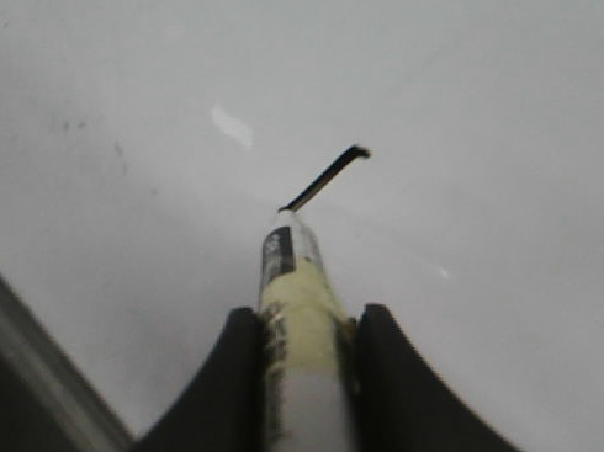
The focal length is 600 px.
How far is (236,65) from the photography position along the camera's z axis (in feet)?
0.62

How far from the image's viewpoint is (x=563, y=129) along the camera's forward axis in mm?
151

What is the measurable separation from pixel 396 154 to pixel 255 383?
0.10 meters

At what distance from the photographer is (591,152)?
0.15 meters

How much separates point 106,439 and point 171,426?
142mm

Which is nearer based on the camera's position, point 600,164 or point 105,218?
point 600,164

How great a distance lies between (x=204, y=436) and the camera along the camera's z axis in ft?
0.25

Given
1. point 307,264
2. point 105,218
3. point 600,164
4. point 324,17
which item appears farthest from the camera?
point 105,218

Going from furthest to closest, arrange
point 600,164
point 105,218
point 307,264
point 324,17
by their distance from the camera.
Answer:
point 105,218, point 324,17, point 600,164, point 307,264

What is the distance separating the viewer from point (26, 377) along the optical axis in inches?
8.52

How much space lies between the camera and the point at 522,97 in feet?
0.51

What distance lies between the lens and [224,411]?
0.263ft

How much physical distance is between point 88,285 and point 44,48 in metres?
0.09

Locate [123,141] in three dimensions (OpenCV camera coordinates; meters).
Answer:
(-0.061, -0.029, 0.206)

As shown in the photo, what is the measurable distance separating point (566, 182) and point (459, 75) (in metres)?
0.04

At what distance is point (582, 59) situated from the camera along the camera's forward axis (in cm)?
15.0

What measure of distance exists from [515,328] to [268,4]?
11.9cm

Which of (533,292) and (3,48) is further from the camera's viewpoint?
(3,48)

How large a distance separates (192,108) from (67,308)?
8.4 cm

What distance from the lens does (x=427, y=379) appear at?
88mm

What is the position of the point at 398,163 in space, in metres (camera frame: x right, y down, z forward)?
(0.027, -0.018, 0.168)

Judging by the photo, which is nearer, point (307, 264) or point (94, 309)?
point (307, 264)

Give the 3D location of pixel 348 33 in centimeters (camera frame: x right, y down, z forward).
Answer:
(1.4, -5.6, 17.4)
